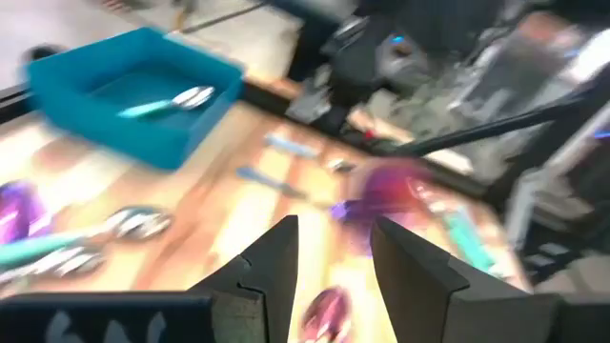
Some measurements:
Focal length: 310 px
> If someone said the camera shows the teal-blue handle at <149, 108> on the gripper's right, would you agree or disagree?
disagree
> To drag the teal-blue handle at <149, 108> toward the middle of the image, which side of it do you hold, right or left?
right
